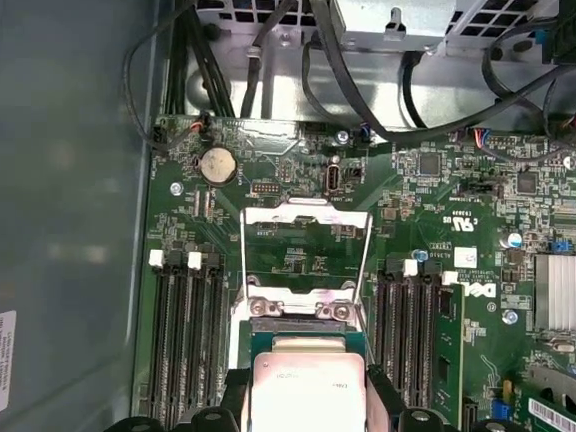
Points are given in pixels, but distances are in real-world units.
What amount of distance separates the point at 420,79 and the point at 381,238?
0.350ft

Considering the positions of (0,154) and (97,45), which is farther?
(97,45)

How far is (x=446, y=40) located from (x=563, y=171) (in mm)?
107

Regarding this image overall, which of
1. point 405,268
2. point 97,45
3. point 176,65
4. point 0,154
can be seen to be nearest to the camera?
point 0,154

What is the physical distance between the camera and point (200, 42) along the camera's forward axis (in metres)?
0.24

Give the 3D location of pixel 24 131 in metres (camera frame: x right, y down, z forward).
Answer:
(-0.081, -0.026, 0.121)

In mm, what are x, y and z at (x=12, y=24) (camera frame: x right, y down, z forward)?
(-78, -54, 111)

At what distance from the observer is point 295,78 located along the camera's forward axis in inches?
9.92

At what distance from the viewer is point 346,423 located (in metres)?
0.14

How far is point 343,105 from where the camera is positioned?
9.85 inches

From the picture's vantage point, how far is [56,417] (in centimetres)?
14.8

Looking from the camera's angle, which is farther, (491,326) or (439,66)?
(439,66)

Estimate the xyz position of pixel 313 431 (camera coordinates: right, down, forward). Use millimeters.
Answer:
(9, 78, 142)

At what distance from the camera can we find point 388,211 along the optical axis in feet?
0.75

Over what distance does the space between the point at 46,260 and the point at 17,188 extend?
0.099 feet

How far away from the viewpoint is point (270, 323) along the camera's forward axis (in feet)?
0.72

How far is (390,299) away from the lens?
22.2 centimetres

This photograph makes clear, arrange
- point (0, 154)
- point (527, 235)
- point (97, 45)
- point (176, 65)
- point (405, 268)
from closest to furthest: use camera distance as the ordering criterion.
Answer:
point (0, 154)
point (97, 45)
point (405, 268)
point (527, 235)
point (176, 65)

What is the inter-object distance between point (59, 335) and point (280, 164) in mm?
140

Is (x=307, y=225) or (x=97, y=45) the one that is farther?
(x=307, y=225)

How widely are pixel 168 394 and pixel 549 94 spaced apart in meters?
0.28

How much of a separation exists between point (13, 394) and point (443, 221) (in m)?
0.21

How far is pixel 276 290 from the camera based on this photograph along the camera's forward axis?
0.714 feet
